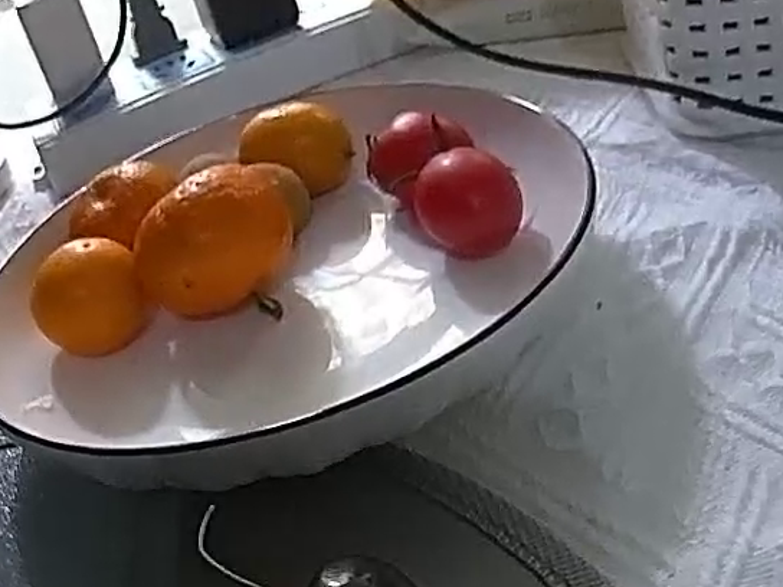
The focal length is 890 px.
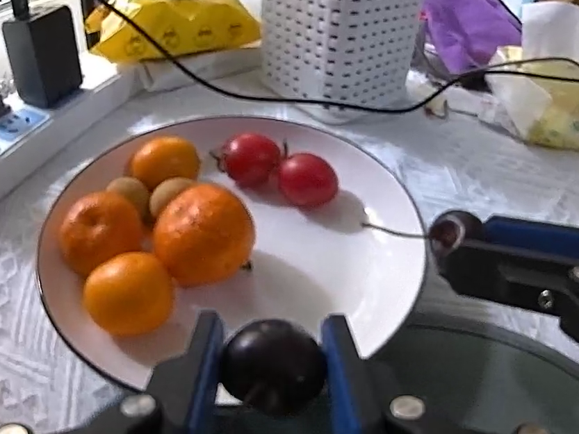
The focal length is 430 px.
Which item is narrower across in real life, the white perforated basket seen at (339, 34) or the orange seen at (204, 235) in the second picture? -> the orange
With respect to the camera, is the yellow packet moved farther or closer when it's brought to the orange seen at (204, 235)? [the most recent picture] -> closer
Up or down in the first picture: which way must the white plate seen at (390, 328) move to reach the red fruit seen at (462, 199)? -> up
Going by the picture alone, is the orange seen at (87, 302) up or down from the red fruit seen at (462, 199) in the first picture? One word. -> down
